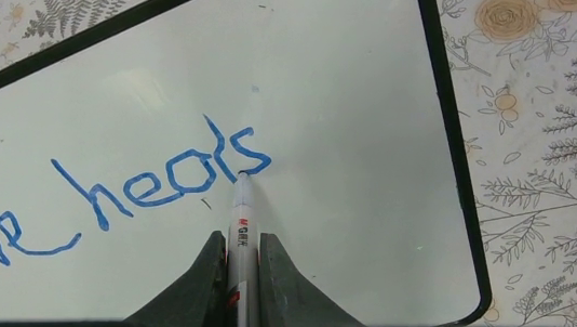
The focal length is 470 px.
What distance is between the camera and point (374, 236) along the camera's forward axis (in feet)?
0.70

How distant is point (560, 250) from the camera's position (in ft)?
0.93

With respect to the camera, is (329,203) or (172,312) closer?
(172,312)

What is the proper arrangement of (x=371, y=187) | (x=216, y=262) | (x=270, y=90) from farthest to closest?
1. (x=371, y=187)
2. (x=270, y=90)
3. (x=216, y=262)

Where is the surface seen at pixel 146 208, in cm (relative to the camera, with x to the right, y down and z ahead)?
(-6.3, 2.0, 20.0)

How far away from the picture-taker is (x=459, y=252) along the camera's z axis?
221mm

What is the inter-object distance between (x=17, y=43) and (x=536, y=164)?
46.9 cm

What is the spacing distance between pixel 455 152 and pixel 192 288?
0.438 feet

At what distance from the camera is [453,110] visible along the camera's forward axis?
0.600 feet

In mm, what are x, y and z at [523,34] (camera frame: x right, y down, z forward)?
(159, -87, 335)

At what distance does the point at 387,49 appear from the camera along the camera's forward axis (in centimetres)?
16.7

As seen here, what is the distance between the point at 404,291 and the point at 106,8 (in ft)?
1.23

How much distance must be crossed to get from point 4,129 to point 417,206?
0.569 ft

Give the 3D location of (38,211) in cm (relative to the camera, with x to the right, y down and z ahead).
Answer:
(-11.2, 2.1, 19.9)

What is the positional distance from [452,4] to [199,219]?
0.26 m

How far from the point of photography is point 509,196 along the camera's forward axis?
0.985 ft

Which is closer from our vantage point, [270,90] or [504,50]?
[270,90]

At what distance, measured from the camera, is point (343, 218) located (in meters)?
0.21

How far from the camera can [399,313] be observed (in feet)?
0.80

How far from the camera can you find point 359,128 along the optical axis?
184 millimetres

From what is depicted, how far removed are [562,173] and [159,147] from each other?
0.809ft

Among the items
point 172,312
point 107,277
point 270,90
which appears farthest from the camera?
point 107,277

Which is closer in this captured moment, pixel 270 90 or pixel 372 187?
pixel 270 90
